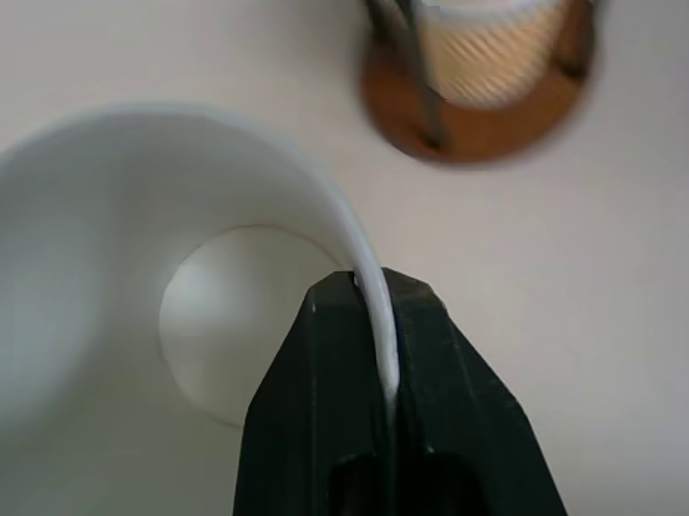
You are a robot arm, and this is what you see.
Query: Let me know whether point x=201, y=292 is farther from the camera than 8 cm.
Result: yes
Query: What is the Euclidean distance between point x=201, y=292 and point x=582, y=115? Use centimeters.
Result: 19.3 cm
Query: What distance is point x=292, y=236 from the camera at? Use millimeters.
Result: 133 mm
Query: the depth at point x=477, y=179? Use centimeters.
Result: 26.2 cm
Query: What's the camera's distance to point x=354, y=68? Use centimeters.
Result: 28.4 cm
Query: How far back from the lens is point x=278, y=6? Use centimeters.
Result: 29.9 cm
